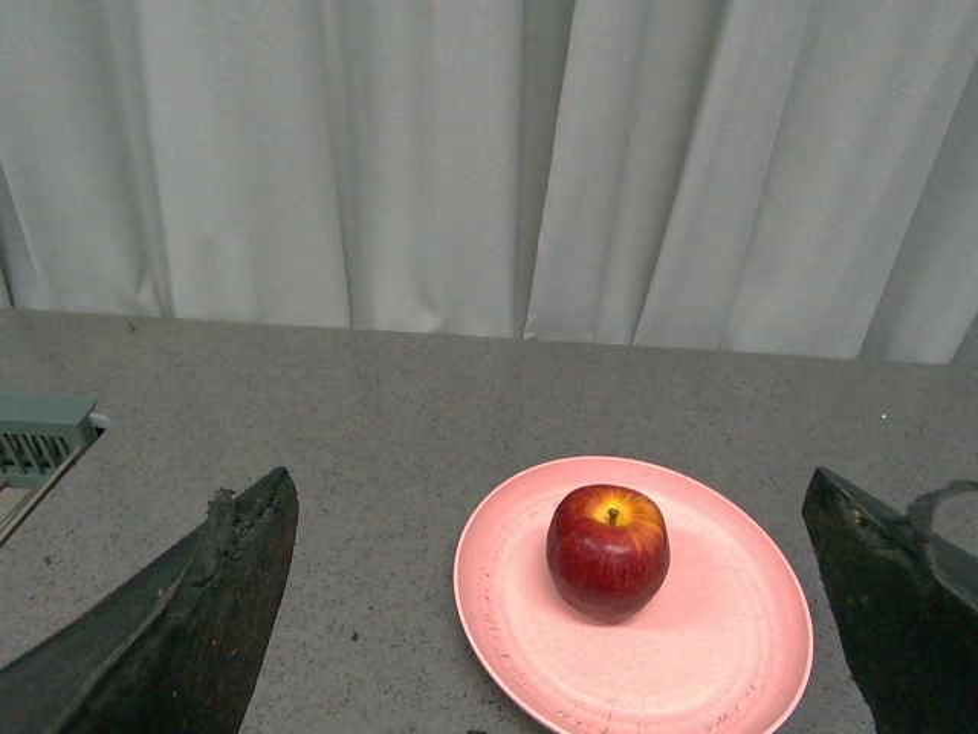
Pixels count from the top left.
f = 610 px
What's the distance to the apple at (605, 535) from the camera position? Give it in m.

0.360

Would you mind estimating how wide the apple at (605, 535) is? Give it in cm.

7.4

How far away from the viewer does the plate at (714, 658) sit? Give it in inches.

14.7

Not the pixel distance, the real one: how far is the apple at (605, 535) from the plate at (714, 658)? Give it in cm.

10.7

